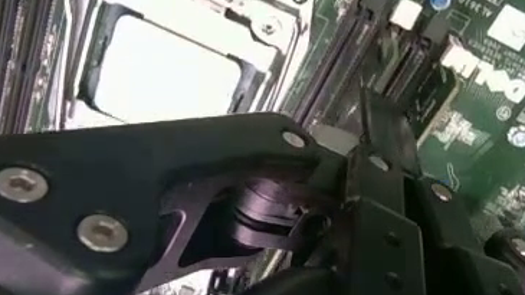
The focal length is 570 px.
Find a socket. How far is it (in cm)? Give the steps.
Location: (186, 56)
Edge pixels: (68, 12), (309, 45)
Span in the image = sqrt((309 - 68)^2 + (45 - 12)^2) = 243 px
Actual span: about 7.9 cm
Depth = focal length * actual span / span in the image = 570 * 7.9 / 243 = 18.5 cm
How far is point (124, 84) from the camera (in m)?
0.19
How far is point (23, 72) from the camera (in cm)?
19.9
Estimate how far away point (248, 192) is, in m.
0.11
